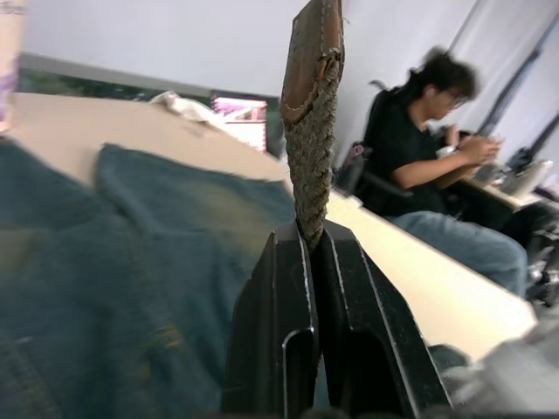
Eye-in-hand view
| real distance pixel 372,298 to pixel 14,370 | 20 centimetres |
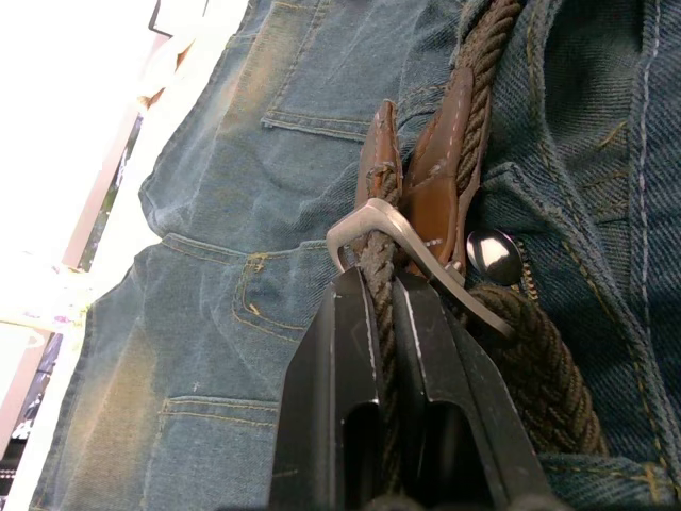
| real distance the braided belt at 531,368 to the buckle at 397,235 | 4 centimetres |
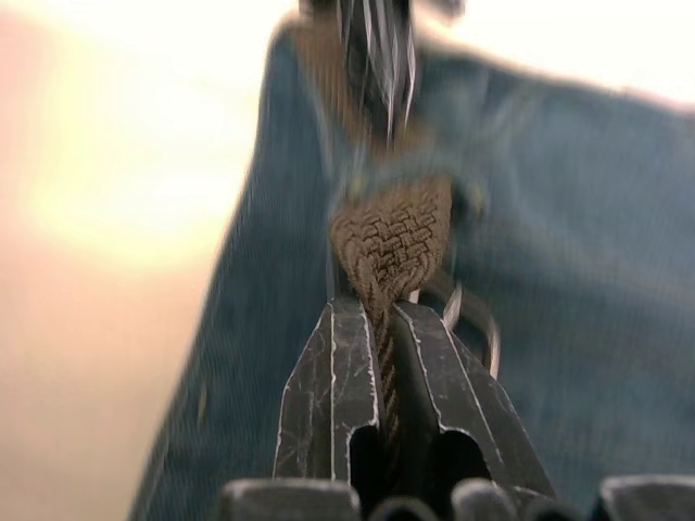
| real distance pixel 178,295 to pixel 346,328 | 9 centimetres |
